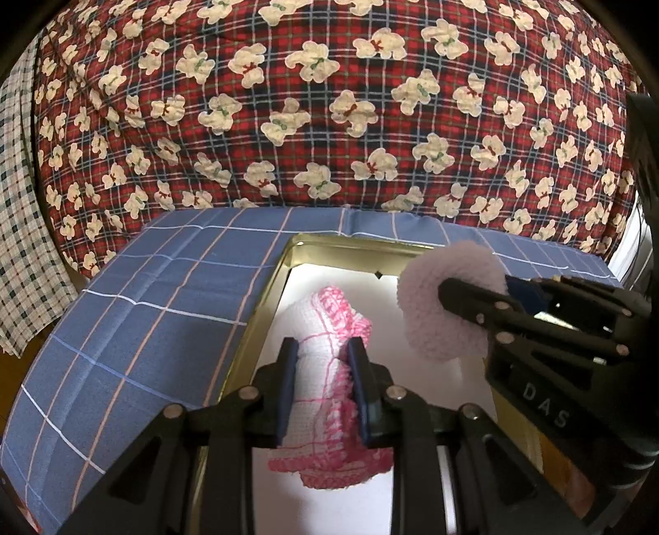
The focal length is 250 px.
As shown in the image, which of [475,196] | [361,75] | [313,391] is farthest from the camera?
[475,196]

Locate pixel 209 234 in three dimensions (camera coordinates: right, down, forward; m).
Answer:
(-0.178, -0.074, 0.362)

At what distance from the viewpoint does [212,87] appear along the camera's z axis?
278 millimetres

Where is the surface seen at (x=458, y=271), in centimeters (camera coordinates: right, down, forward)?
(7.4, -0.5, 12.3)

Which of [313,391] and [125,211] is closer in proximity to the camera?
[313,391]

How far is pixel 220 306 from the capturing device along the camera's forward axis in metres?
0.247

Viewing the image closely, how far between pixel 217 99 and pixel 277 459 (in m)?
0.440

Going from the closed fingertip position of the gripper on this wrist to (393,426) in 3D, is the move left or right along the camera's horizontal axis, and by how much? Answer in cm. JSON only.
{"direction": "right", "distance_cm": 2.1}

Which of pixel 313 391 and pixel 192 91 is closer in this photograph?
pixel 313 391

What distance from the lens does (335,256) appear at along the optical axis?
27.4 cm

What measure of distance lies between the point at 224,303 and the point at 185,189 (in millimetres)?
327

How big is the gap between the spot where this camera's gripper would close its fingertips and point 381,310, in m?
0.121

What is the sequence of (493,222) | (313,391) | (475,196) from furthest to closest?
(493,222), (475,196), (313,391)

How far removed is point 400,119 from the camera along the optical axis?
0.312 metres

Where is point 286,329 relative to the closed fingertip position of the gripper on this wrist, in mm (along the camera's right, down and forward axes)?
(-19, -9, 0)

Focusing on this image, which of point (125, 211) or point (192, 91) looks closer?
point (192, 91)

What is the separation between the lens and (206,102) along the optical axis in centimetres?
29.5

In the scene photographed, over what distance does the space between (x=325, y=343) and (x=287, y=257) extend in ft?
0.488

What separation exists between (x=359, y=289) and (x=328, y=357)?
0.156 meters

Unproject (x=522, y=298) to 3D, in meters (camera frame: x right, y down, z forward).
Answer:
(0.110, 0.010, 0.107)

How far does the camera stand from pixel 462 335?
0.114 metres

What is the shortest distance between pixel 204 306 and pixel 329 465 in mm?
219

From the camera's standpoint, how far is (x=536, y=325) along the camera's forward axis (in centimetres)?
6.9

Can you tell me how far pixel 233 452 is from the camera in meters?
0.049

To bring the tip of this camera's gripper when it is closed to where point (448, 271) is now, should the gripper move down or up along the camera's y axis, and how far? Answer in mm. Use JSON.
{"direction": "up", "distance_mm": 40}

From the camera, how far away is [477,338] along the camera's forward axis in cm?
10.8

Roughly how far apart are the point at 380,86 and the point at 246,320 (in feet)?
1.177
